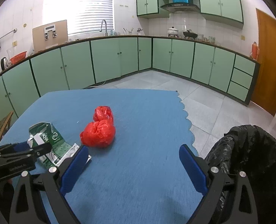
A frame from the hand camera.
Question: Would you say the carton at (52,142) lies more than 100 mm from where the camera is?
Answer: yes

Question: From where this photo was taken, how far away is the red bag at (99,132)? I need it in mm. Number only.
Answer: 175

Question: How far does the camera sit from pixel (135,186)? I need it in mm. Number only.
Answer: 137

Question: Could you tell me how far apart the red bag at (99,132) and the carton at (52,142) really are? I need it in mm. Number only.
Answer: 105

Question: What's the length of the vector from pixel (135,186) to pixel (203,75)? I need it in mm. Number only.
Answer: 2038

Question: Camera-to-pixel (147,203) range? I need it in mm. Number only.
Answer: 116

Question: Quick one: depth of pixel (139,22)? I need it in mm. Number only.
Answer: 2169

